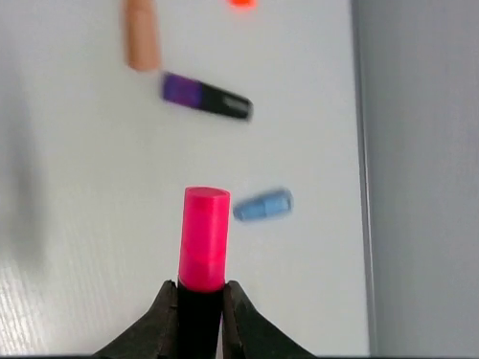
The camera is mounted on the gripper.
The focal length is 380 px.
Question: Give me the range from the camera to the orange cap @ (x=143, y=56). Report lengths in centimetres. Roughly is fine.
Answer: Approximately 33cm

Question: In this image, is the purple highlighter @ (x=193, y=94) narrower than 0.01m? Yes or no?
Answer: No

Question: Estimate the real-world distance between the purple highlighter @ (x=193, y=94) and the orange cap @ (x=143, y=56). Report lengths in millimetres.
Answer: Approximately 56mm

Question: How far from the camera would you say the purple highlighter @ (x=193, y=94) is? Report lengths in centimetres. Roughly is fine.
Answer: Approximately 36cm

